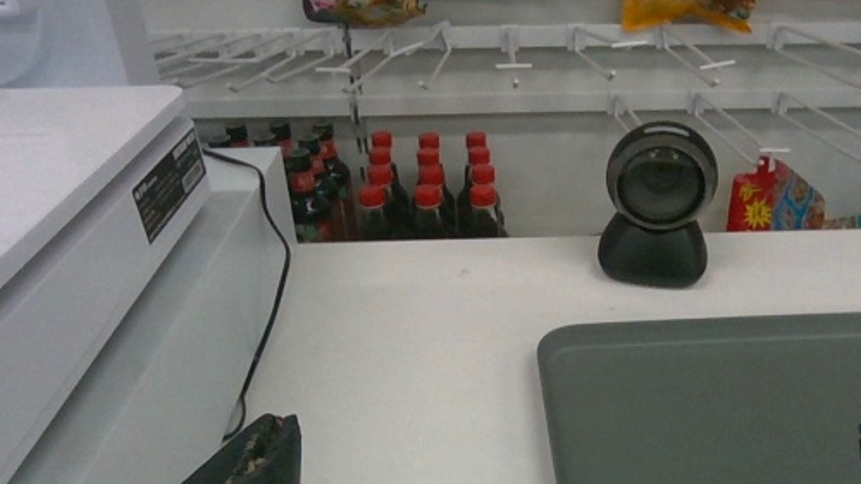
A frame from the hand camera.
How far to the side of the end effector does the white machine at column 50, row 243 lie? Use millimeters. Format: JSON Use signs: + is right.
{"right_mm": -198}

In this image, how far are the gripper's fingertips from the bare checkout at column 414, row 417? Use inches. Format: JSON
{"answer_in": 14.9}

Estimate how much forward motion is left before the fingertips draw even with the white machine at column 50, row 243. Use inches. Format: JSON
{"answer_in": 7.2}

